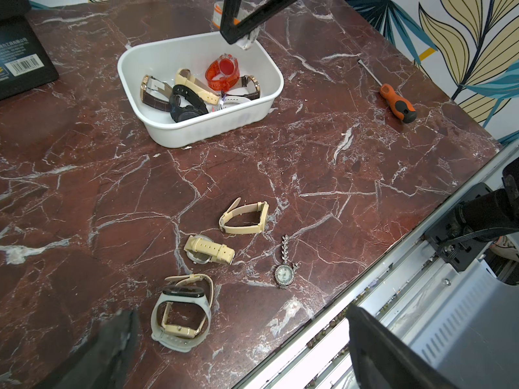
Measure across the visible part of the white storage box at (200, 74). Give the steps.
Physical span ≈ 16.9 cm
Edges: (187, 36), (220, 133)
Span in the image = √((220 - 187)² + (133 - 36)²) = 102 px
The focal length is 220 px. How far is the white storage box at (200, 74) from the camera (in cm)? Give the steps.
Depth = focal length · physical span / span in the image = 220 · 16.9 / 102 = 36.5 cm
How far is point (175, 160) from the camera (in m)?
0.349
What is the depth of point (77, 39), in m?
0.419
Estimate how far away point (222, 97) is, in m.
0.402
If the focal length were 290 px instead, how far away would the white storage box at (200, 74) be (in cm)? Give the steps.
Depth = focal length · physical span / span in the image = 290 · 16.9 / 102 = 48.0 cm
